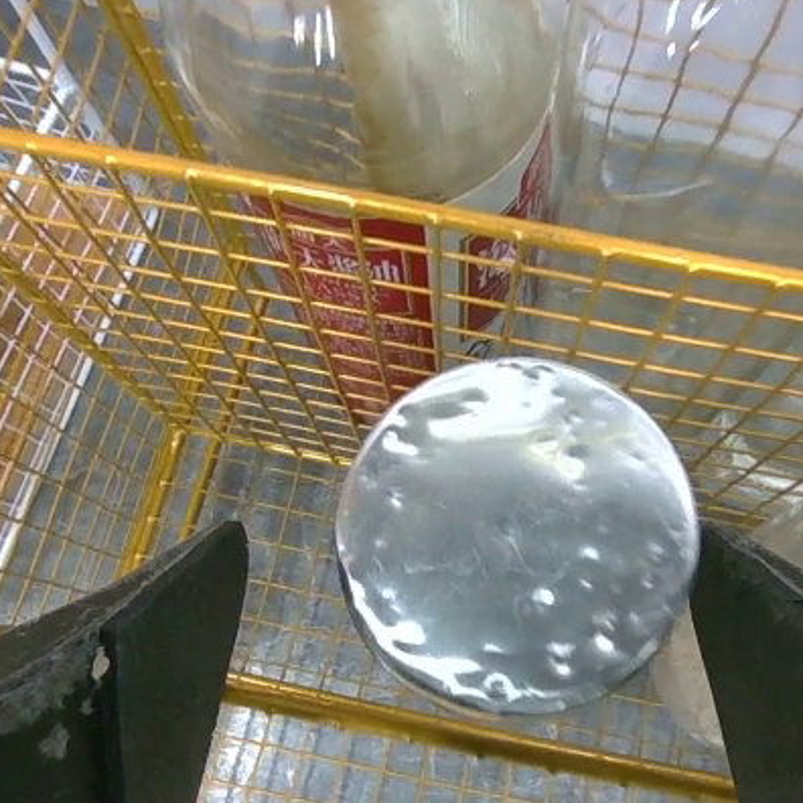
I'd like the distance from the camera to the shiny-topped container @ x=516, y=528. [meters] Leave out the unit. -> 0.121
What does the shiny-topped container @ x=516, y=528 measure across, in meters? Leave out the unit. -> 0.055
